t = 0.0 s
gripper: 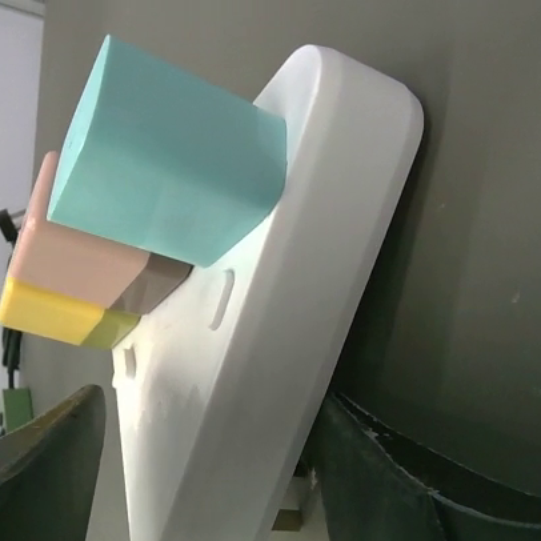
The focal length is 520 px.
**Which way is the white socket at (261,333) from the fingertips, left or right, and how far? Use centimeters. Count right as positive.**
1.3

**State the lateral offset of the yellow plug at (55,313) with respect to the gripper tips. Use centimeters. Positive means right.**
-5.3

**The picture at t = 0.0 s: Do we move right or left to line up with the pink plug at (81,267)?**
left

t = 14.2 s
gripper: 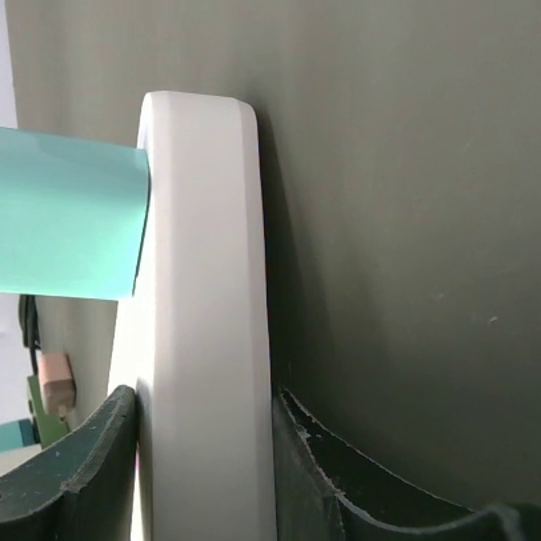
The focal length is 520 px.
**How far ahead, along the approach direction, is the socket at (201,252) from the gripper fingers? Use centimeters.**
1.7

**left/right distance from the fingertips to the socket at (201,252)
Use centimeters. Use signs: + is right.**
-0.1

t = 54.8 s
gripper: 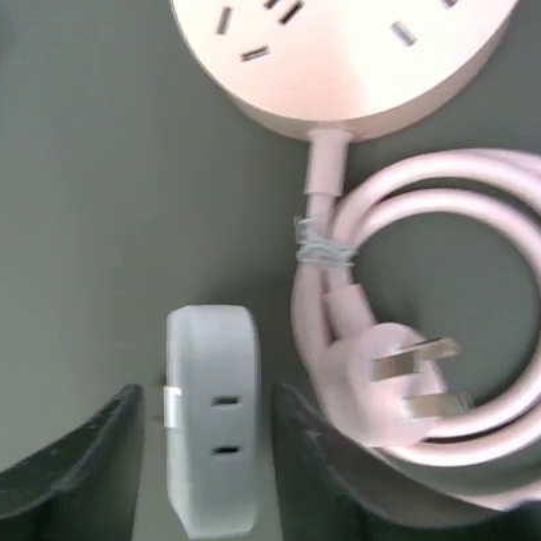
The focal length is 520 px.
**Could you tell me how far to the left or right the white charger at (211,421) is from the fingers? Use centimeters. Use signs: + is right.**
0.1

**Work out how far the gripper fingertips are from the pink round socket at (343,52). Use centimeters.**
10.3

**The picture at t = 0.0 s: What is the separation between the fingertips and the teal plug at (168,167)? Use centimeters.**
6.9

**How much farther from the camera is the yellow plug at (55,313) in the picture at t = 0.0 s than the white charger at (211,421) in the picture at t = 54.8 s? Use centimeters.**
3.5

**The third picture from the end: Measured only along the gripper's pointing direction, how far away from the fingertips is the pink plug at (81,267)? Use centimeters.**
3.3

